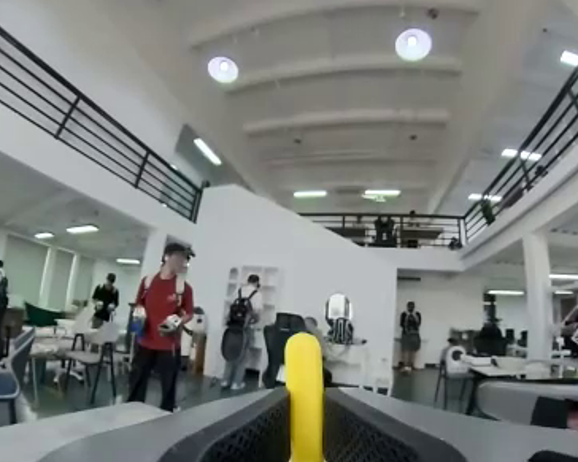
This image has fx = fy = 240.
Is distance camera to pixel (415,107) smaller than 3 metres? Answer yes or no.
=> no
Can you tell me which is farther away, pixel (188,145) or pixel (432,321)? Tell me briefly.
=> Pixel (188,145).
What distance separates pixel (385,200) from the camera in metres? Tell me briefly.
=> That's 8.15 metres.
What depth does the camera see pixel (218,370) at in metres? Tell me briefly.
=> Depth: 3.19 metres.
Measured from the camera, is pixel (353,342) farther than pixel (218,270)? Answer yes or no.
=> no
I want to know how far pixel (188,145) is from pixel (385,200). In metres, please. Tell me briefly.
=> Roughly 6.43 metres in a straight line.
